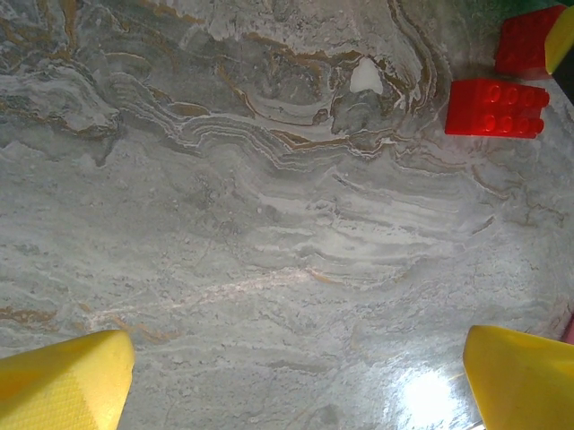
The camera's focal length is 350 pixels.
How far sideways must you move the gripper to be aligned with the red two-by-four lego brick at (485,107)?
right: 10.7 centimeters
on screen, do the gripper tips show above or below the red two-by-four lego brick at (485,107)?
below
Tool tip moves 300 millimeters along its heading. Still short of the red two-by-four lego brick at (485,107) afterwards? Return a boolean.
false
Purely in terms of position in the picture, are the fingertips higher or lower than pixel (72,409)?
higher
